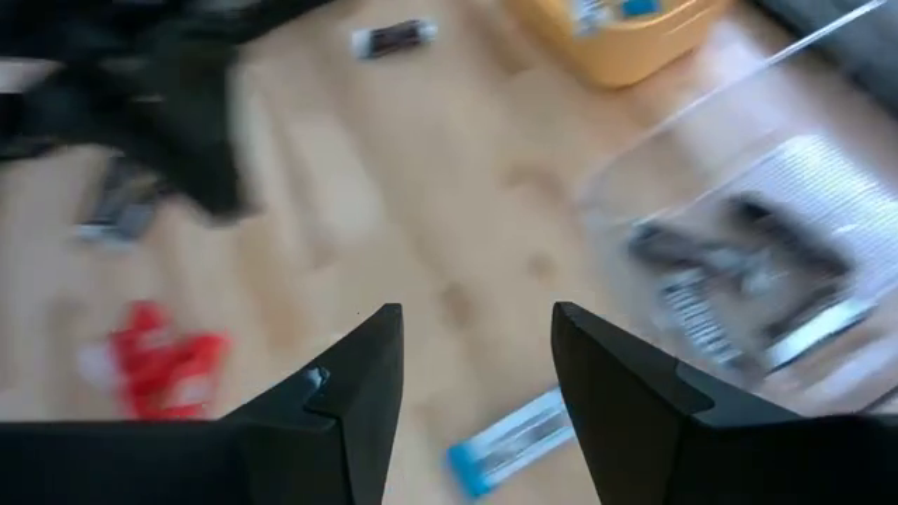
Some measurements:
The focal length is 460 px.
To point right at the yellow bin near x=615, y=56, I need to shift 4.5 inches to the right and 2.8 inches up.
Measured from the camera, the yellow bin is 13.4 inches away.
